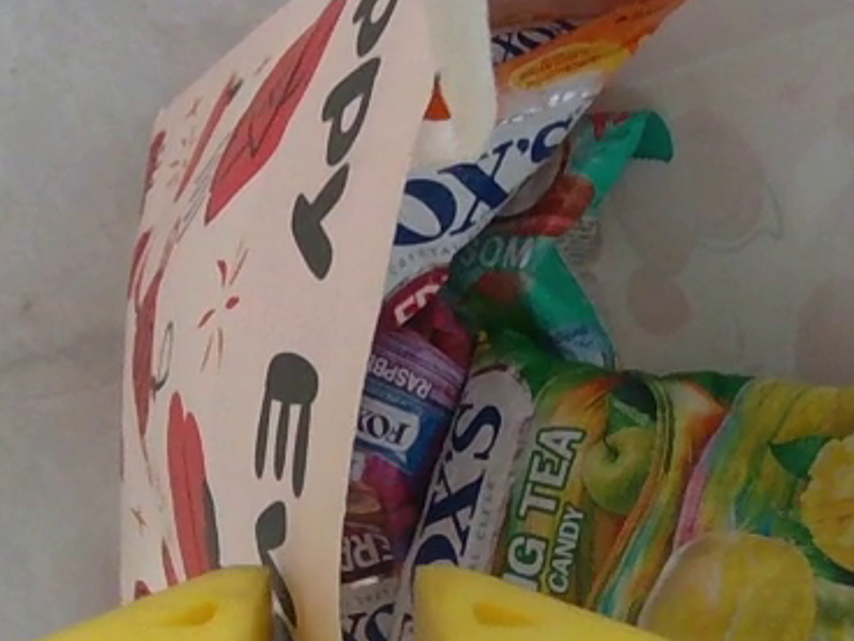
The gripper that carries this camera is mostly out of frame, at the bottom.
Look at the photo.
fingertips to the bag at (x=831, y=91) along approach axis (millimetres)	142
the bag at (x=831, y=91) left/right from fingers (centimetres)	right by 11.6
